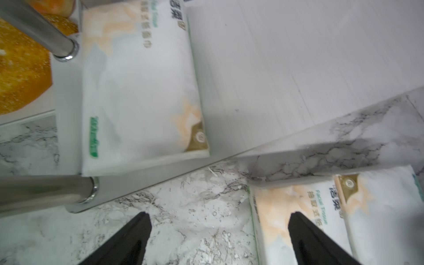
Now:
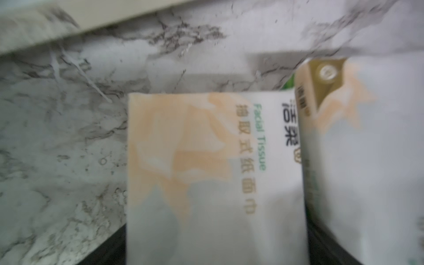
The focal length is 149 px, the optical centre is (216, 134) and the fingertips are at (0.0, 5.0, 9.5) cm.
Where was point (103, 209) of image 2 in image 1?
[216, 244]
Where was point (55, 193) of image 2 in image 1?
[188, 232]
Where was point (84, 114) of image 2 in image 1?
[202, 183]
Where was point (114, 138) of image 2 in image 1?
[220, 199]
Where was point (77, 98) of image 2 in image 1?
[198, 173]
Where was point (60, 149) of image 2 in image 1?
[189, 205]
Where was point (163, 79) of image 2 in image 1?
[246, 161]
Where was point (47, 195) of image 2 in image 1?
[184, 233]
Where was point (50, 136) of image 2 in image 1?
[184, 197]
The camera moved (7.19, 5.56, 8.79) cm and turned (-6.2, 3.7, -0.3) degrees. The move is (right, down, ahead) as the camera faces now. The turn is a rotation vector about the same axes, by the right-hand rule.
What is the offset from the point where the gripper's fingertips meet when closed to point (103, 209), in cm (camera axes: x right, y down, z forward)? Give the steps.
Same point in image 1: (216, 244)
Lens distortion: small
Corrected for the turn = (216, 244) rotated by (6.2, -3.7, 0.3) degrees = (206, 221)
Shift in x = 206 − 103 = 103 px
Pixels from centre = 206 − 216 = -10 px
Depth = (focal length × move right − pixels from centre × move ahead) / shift = (149 × 7.19 − (-10) × 8.79) / 103 = (1071.31 − (-87.9)) / 103 = 1159.21 / 103 = 11.3 cm
Right of the camera ≈ -8.6 cm
Down from the camera ≈ 5.3 cm
From the fingertips = (right, down, depth) − fingertips = (-8.6, 5.3, 11.3) − (0.0, 5.0, 9.5) = (-8.6, 0.3, 1.8) cm
Is that point where the fingertips would close? no
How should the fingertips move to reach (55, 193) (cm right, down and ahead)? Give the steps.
Same point in image 1: (188, 232)
Lens distortion: small
Corrected for the turn = (188, 232) rotated by (6.2, -3.7, 0.3) degrees = (180, 211)
Shift in x = 180 − 55 = 125 px
Pixels from centre = 180 − 216 = -36 px
Depth = (focal length × move right − pixels from centre × move ahead) / shift = (149 × 7.19 − (-36) × 8.79) / 125 = (1071.31 − (-316.44)) / 125 = 1387.75 / 125 = 11.1 cm
Right of the camera ≈ -12.1 cm
Down from the camera ≈ 4.1 cm
From the fingertips = (right, down, depth) − fingertips = (-12.1, 4.1, 11.1) − (0.0, 5.0, 9.5) = (-12.1, -0.9, 1.6) cm
Is that point where the fingertips would close? no
